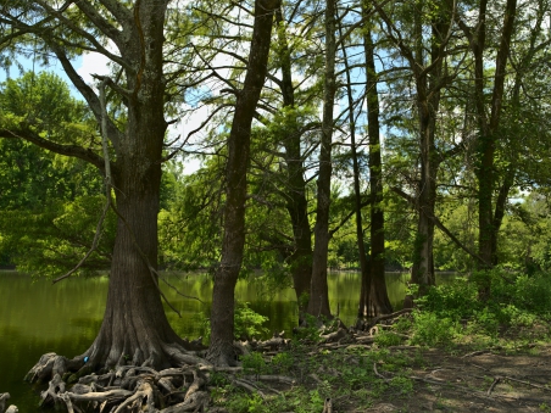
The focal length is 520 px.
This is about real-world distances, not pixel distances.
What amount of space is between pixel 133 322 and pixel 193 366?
6.27 feet

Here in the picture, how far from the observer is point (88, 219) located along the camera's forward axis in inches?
548

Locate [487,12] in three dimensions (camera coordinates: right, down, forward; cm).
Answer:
(554, -507, 1373)

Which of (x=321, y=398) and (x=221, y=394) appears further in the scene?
(x=221, y=394)

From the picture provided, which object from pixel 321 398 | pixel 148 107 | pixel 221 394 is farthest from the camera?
pixel 148 107

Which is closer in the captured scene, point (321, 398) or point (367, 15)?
point (321, 398)

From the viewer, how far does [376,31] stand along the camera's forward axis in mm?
15203

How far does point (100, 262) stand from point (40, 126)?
178 inches

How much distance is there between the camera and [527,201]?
1123 inches

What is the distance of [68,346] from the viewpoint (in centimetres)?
1369

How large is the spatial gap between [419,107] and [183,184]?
24.9 ft

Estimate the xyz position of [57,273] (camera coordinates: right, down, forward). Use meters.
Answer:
(-6.17, 1.90, 14.81)

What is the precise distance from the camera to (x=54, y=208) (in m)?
14.5

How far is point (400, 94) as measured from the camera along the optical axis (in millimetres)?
14397

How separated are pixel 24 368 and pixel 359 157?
10024mm

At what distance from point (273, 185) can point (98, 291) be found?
21.1 m

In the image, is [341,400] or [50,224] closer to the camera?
[341,400]

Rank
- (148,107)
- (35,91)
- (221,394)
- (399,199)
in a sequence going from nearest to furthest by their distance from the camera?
(221,394)
(148,107)
(35,91)
(399,199)

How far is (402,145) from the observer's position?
15.4 metres

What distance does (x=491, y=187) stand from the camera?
1348 cm

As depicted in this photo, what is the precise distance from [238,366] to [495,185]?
382 inches

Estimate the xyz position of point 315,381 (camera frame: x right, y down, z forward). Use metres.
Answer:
(0.54, 2.40, 7.10)

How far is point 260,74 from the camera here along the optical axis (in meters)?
8.67
